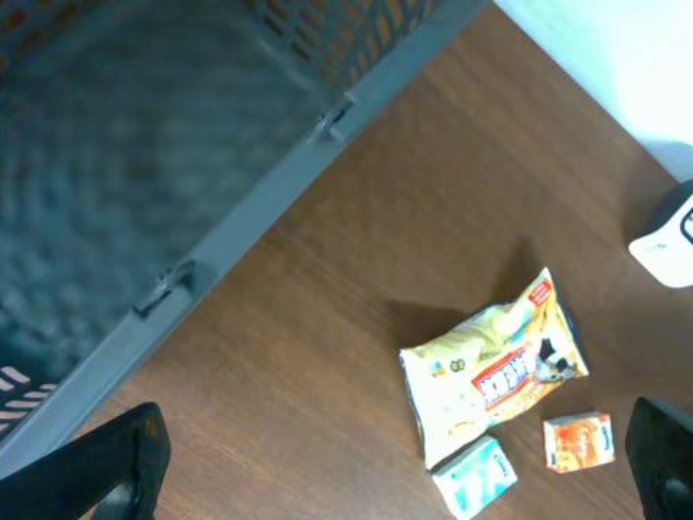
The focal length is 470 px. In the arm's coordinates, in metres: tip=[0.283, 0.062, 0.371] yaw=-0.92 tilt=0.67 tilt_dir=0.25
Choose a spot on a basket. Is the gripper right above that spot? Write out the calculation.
Basket: pixel (110, 172)
Spot straight below the gripper: (282, 353)
Offset right in the image ≈ -0.156 m
Offset up in the image ≈ 0.158 m
Image right, in the arm's axes = (cos(yaw), sin(yaw)) = (cos(-0.92), sin(-0.92)) = (0.606, -0.796)
Image up, in the arm's axes = (-sin(yaw), cos(yaw)) = (0.796, 0.606)
Move = offset right × image right + offset up × image up = -0.156 × (0.606, -0.796) + 0.158 × (0.796, 0.606) = (0.031, 0.220) m
New position = tip + move = (0.283, 0.062) + (0.031, 0.220) = (0.314, 0.282) m
Length of the move = √(0.031² + 0.220²) = 0.222 m
Lined up (within 0.02 m)? 0.222 ≥ 0.02, so no
